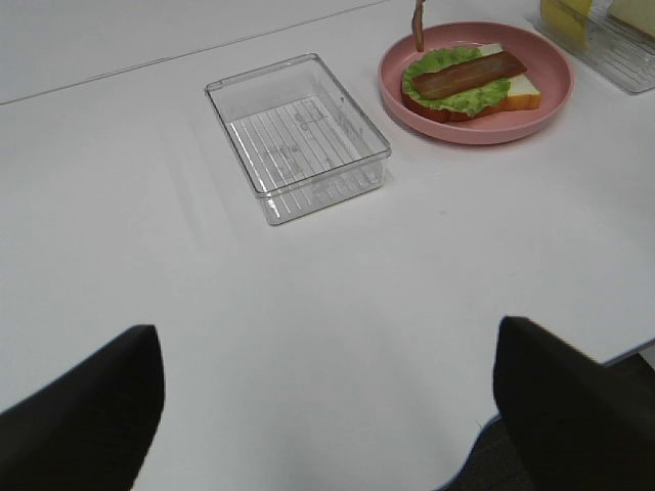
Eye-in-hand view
camera-frame move from the pink plate at pixel column 549, row 69 to the bread slice at pixel column 524, row 96: 0.041 meters left, 0.040 meters down and 0.035 meters back
To reach the horizontal middle of the picture, the brown-red bacon strip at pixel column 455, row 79 must slide left.
